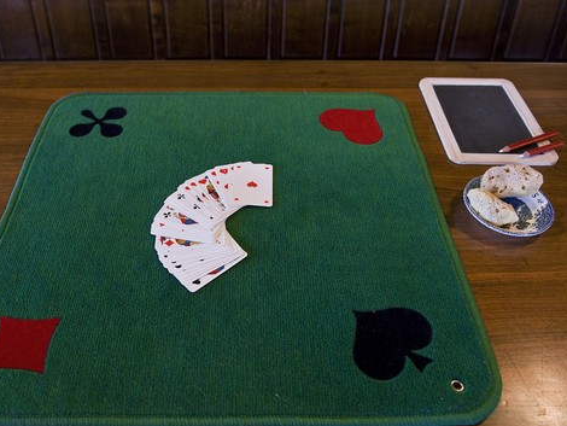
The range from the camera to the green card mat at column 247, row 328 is 1.05 m.
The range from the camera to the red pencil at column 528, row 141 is 1.28 m.
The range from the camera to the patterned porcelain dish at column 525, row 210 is 1.19 m.
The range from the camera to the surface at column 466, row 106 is 1.38 m.
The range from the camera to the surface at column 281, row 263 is 1.12 m.
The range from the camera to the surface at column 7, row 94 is 1.41 m.
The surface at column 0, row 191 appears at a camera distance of 1.22 m.
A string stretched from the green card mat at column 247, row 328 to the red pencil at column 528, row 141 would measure 0.53 m.
